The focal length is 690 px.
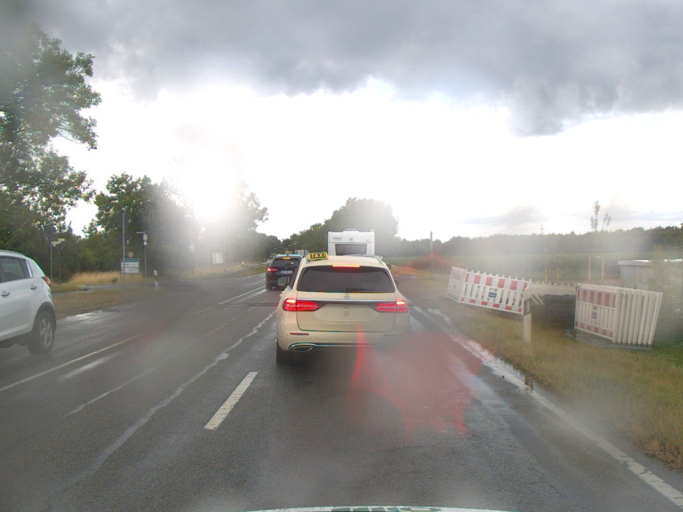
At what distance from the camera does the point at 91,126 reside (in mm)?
29249

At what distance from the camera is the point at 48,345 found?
11.0 m

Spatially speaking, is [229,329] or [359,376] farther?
[229,329]

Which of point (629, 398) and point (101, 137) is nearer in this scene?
point (629, 398)

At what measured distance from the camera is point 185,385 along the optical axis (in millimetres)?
8207

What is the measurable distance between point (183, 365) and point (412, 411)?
3.99 m

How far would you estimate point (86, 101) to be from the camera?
29527 millimetres

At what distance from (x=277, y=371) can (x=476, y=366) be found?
2.75 meters

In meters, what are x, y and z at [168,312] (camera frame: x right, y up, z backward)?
(-4.64, -1.44, -18.57)

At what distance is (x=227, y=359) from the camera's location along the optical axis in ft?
33.3

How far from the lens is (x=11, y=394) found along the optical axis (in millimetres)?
7746

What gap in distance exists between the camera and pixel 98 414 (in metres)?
6.69

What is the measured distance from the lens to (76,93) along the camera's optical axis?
29.0 meters

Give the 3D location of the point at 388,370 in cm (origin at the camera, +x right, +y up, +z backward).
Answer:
(60, -140, -884)

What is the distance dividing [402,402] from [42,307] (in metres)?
6.14

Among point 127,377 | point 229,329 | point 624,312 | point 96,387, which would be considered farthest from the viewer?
point 229,329

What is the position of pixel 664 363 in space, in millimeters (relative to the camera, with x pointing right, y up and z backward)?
(5000, -1596, -10632)

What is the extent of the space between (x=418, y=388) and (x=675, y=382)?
143 inches

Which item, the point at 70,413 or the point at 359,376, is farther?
the point at 359,376

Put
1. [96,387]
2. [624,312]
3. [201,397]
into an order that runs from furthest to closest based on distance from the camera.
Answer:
[624,312]
[96,387]
[201,397]

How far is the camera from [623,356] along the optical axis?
443 inches

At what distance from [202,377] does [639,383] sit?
5084 millimetres

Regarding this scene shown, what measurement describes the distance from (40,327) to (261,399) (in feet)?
15.7
